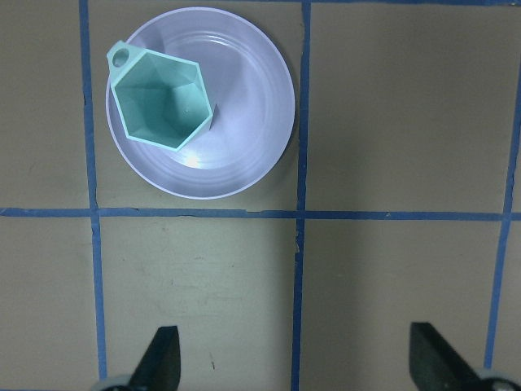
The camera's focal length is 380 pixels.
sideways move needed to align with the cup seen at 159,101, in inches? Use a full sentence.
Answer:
The side-to-side move that centers the gripper on the cup seen at 159,101 is 5.0 in left.
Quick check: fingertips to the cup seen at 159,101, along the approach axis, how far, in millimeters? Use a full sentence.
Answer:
Depth-wise, along the approach, the cup seen at 159,101 lies in front of the fingers by 262 mm.
